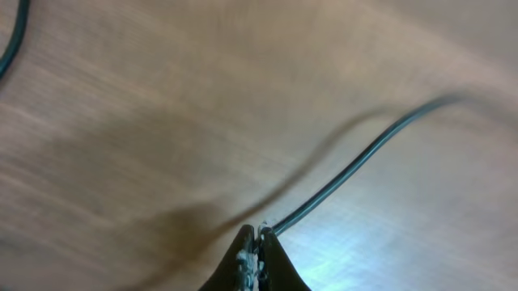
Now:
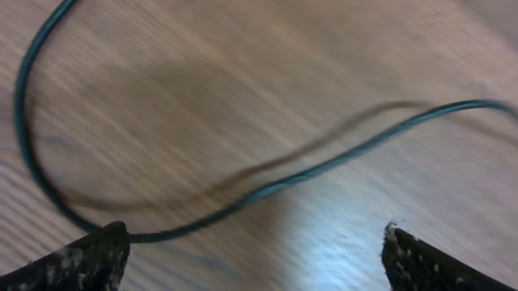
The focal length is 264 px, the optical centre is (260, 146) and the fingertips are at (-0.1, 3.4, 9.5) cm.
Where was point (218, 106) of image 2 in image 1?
[185, 158]
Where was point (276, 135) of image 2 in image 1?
[254, 175]
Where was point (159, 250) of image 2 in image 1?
out of view
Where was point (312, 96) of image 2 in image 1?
[281, 127]
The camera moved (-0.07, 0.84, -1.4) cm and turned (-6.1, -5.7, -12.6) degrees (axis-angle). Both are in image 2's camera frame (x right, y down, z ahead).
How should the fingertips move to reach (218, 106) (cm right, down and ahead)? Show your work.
Same point in image 1: (185, 158)
Lens distortion: small, but the parallax is too slight for a reliable depth
Depth by eye: about 16.5 cm
Right of the camera = (x - centre x) * depth / focal length = (218 - 260) * 16.5 / 264 = -2.6 cm
Down from the camera = (y - centre y) * depth / focal length = (106 - 146) * 16.5 / 264 = -2.5 cm
From the fingertips = (right, down, depth) - fingertips = (-2.6, -2.5, 16.5) - (-0.1, 3.4, 9.5) = (-2.5, -5.9, 7.0) cm
Would closing now pinch that exact spot? no
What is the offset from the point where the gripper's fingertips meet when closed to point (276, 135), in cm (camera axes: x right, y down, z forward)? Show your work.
Same point in image 1: (254, 175)
Lens distortion: small
Corrected for the turn = (254, 175) rotated by (6.1, 5.7, 12.6) degrees = (277, 148)
Parallax in y = 148 - 135 = 13 px
Pixels from centre = 148 - 146 = 2 px
Depth = (focal length * move down - pixels from centre * move ahead) / parallax = (264 * 0.84 - 2 * (-1.4)) / 13 = (221.76 - (-2.8)) / 13 = 224.56 / 13 = 17.3 cm
Right of the camera = (x - centre x) * depth / focal length = (276 - 260) * 17.3 / 264 = 1.0 cm
Down from the camera = (y - centre y) * depth / focal length = (135 - 146) * 17.3 / 264 = -0.7 cm
From the fingertips = (right, down, depth) - fingertips = (1.0, -0.7, 17.3) - (-0.1, 3.4, 9.5) = (1.1, -4.1, 7.8) cm
Would closing now pinch that exact spot? no
